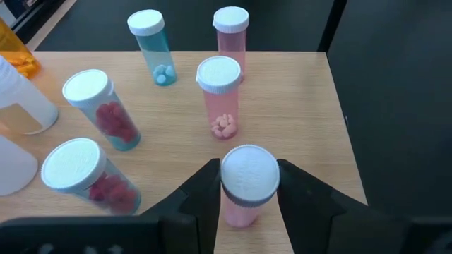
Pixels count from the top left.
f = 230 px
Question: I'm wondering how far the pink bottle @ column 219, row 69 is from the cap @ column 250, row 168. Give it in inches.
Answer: 3 inches

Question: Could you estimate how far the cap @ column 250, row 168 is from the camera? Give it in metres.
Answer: 0.09 metres

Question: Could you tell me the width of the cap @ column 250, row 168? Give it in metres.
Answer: 0.02 metres

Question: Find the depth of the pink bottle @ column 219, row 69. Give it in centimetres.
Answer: 13 centimetres

